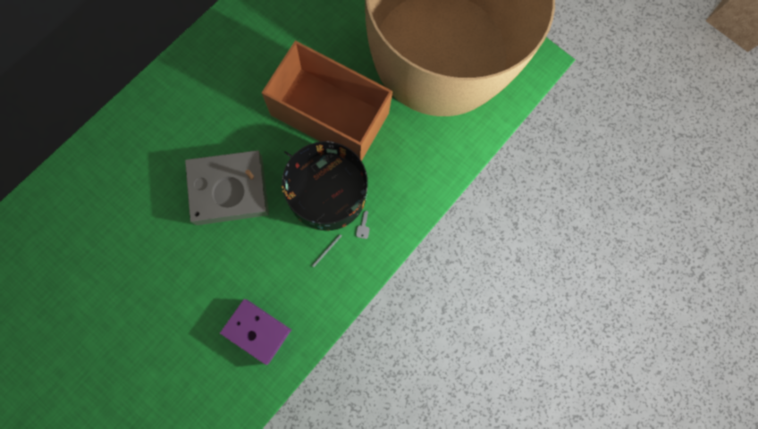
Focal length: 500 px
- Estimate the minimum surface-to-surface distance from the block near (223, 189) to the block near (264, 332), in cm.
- 12.0 cm
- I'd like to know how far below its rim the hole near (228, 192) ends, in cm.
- 1.1 cm
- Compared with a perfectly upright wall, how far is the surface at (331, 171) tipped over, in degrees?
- 90°
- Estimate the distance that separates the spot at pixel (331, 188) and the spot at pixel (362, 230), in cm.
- 8.1 cm
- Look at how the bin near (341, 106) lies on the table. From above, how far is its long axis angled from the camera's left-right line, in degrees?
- 28°
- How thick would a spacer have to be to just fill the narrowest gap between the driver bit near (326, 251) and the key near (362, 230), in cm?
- 2.2 cm
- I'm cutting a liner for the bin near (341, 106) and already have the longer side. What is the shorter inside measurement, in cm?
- 8.8 cm
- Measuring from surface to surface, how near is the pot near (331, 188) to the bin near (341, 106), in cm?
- 0.5 cm
